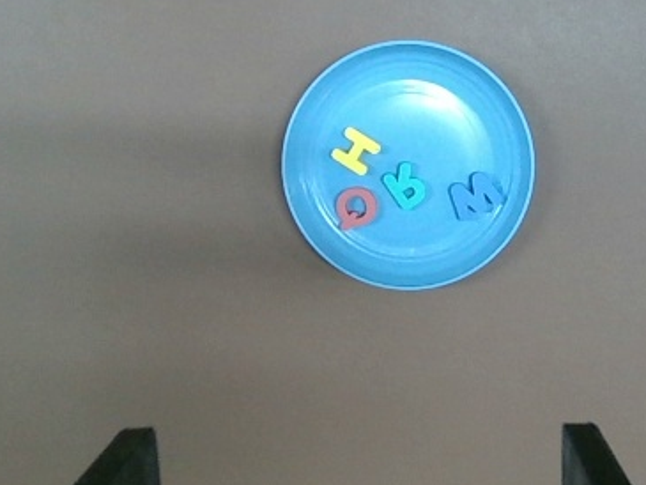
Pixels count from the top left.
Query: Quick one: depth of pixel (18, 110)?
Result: 0.59 meters
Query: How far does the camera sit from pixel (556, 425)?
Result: 0.59 meters
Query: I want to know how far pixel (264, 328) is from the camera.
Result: 0.61 meters
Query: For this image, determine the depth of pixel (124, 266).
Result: 0.61 meters
